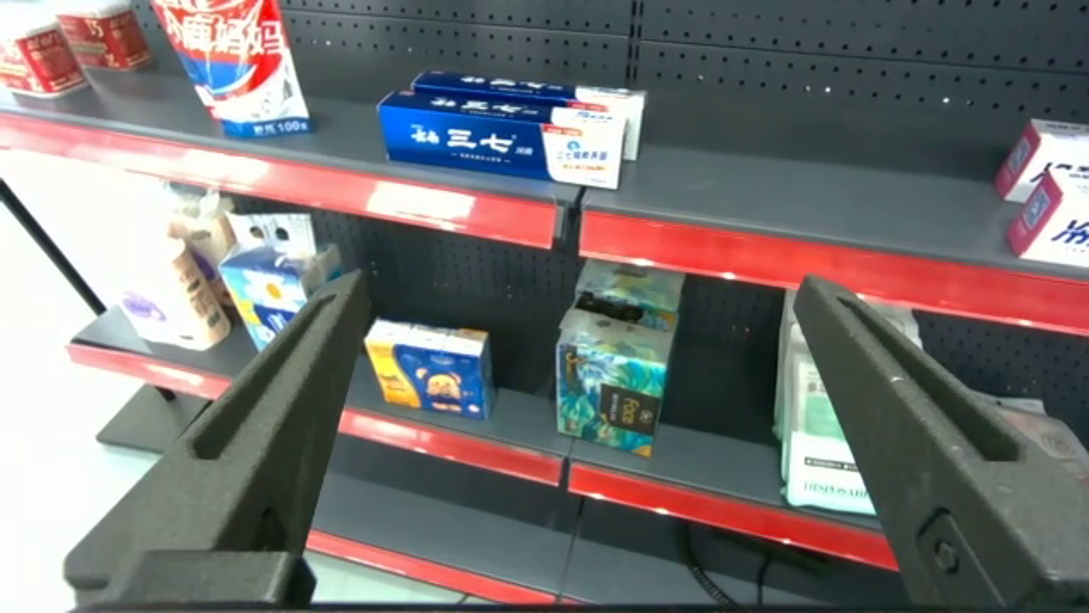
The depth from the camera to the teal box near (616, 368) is 26.0 in.
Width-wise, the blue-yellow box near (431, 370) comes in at 6.4 in.
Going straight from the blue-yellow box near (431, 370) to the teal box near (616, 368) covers 9.9 in.
